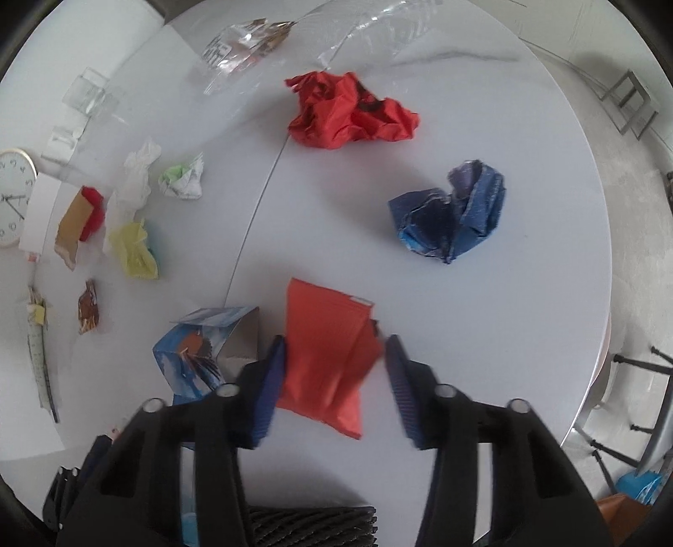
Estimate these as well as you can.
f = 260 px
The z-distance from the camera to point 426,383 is 3 inches.
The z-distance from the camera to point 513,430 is 2 inches.
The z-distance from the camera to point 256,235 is 6 inches.
